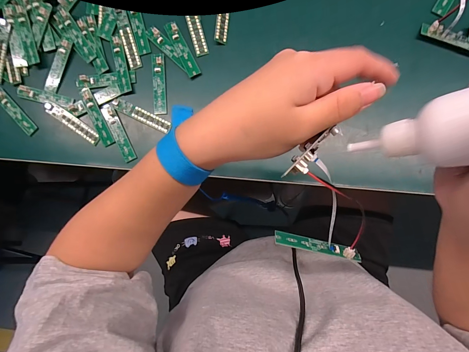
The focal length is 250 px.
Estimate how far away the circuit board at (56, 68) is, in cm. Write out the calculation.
Edge pixels: (67, 39), (49, 92)
Real size ~ 7.9 cm
Size in the image = sqrt((67 - 49)**2 + (92 - 39)**2) = 56 px
Distance = focal length * real size / size in the image = 250 * 7.9 / 56 = 35.3 cm
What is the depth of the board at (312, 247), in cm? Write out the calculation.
Edge pixels: (274, 236), (360, 256)
Real size ~ 8.4 cm
Size in the image = sqrt((360 - 274)**2 + (256 - 236)**2) = 88 px
Distance = focal length * real size / size in the image = 250 * 8.4 / 88 = 23.9 cm
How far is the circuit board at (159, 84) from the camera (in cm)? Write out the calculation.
Edge pixels: (158, 54), (160, 114)
Real size ~ 8.4 cm
Size in the image = sqrt((160 - 158)**2 + (114 - 54)**2) = 60 px
Distance = focal length * real size / size in the image = 250 * 8.4 / 60 = 35.0 cm
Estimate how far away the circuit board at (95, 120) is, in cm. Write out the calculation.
Edge pixels: (83, 88), (109, 145)
Real size ~ 8.9 cm
Size in the image = sqrt((109 - 83)**2 + (145 - 88)**2) = 63 px
Distance = focal length * real size / size in the image = 250 * 8.9 / 63 = 35.3 cm
